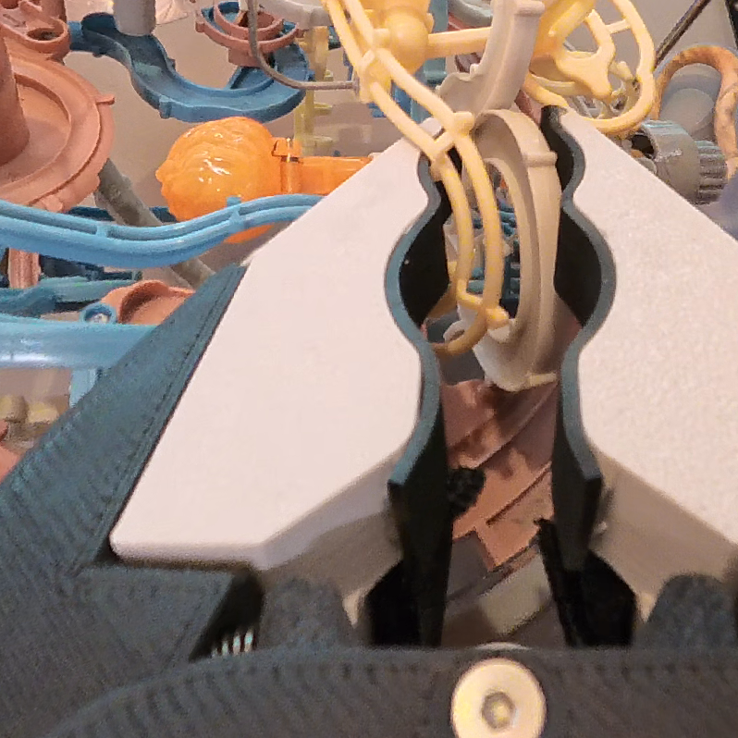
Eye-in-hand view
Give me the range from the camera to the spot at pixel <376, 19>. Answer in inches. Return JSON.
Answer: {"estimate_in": 5.0}
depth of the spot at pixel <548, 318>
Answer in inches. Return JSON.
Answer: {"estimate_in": 4.7}
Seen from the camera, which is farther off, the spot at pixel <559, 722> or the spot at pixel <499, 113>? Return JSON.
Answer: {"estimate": "spot at pixel <499, 113>"}
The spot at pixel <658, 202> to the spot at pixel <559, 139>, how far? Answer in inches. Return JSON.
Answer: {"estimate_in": 0.9}
